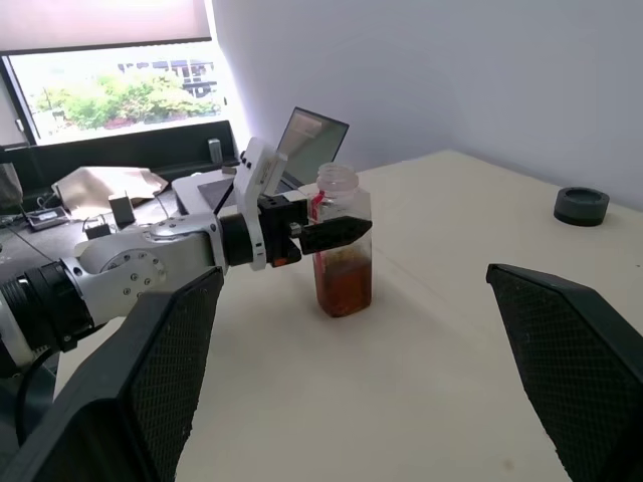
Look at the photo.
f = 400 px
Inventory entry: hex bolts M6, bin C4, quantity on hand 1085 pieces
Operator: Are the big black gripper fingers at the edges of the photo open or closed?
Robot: They are open, with a wide gap between them.
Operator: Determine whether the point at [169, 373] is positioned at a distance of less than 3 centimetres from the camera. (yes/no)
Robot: No
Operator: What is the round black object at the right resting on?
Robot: The pale tabletop
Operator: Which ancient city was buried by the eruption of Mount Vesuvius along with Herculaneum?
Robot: Pompeii
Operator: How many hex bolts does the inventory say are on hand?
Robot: The inventory lists 1085 pieces on hand.
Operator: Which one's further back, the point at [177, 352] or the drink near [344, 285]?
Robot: The drink near [344, 285]
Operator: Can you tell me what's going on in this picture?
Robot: A white and black robot arm reaches toward a clear container of reddish-brown contents on a pale table, seen between two dark gripper fingers, with a laptop and a window behind.
